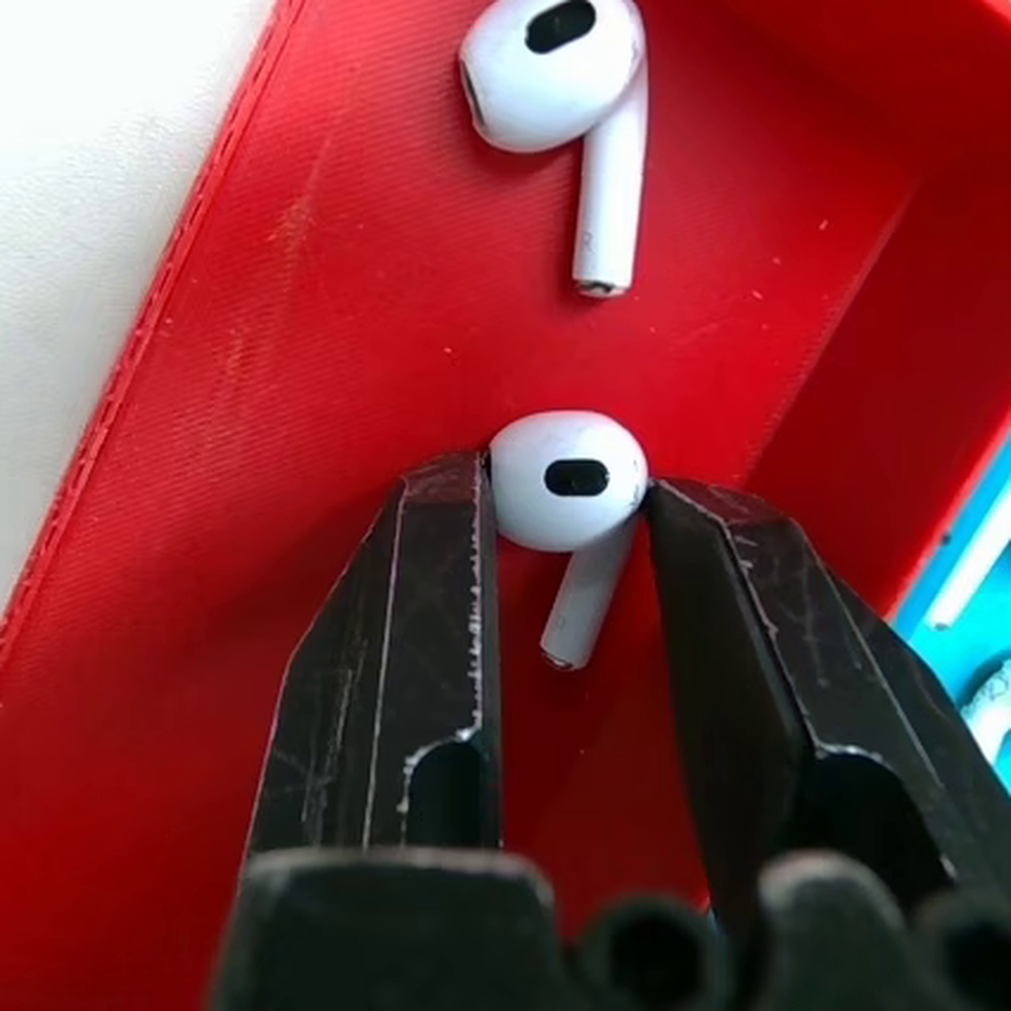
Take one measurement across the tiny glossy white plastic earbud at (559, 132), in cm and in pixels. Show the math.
Actual span ≈ 1.6 cm
Opposite edges: (480, 132), (646, 132)
Span in pixels = 646 − 480 = 166 px
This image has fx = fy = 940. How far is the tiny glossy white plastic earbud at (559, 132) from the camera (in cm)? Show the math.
Depth = focal length × actual span / span in pixels = 940 × 1.6 / 166 = 9.1 cm
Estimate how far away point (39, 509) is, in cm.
9.5
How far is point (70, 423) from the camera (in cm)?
9.4
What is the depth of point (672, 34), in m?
0.09
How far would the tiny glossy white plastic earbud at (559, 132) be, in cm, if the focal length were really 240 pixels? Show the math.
Depth = focal length × actual span / span in pixels = 240 × 1.6 / 166 = 2.3 cm
